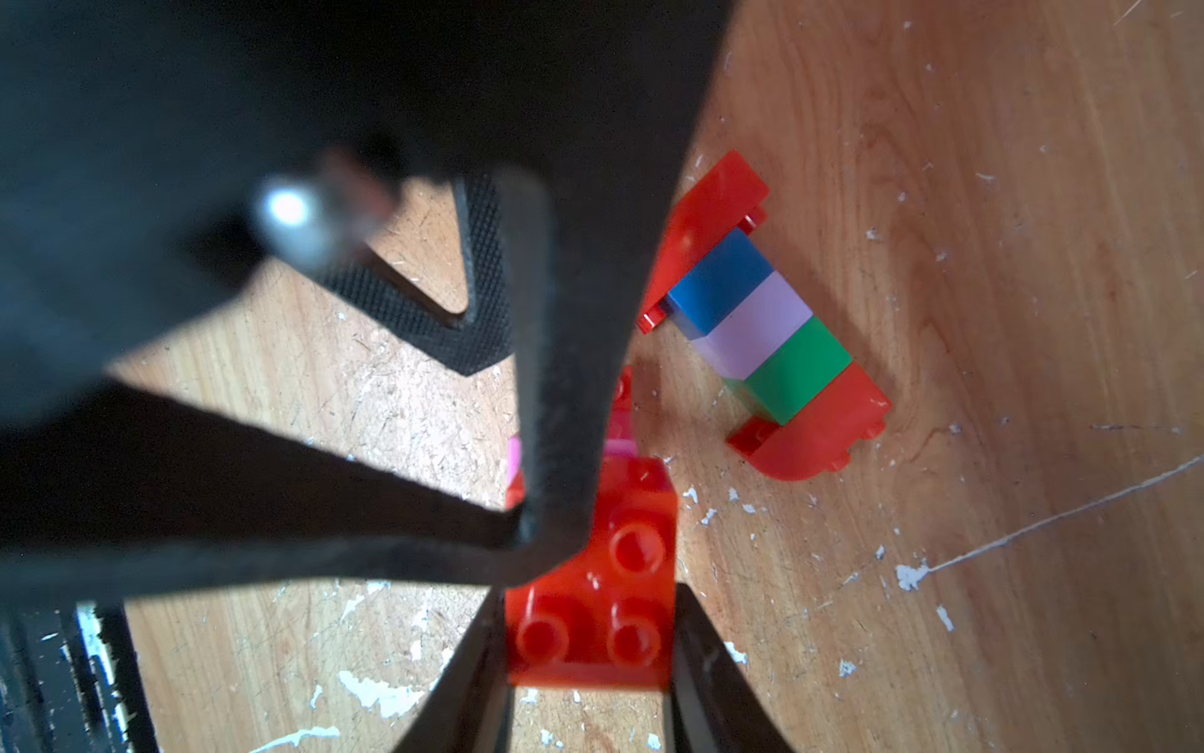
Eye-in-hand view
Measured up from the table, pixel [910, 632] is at 0.0cm.
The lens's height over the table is 18.1cm.
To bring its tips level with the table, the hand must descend 8.7cm.
